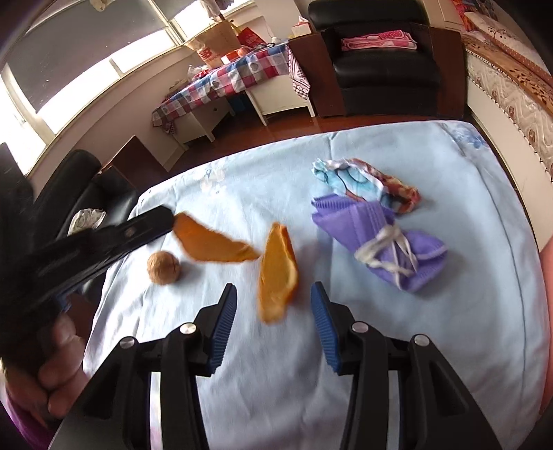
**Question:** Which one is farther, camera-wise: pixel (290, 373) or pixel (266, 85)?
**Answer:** pixel (266, 85)

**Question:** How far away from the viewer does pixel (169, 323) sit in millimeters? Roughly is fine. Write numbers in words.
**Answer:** one hundred seventy-four millimetres

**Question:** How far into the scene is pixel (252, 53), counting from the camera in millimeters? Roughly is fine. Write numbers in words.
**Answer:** eight hundred ninety-five millimetres

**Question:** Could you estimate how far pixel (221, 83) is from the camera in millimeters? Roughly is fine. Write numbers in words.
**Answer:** one thousand sixty-four millimetres

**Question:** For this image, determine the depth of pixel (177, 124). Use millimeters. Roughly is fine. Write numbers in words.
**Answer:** one thousand five hundred eight millimetres

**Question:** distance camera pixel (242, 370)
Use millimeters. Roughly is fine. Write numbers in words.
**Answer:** one hundred twenty-seven millimetres

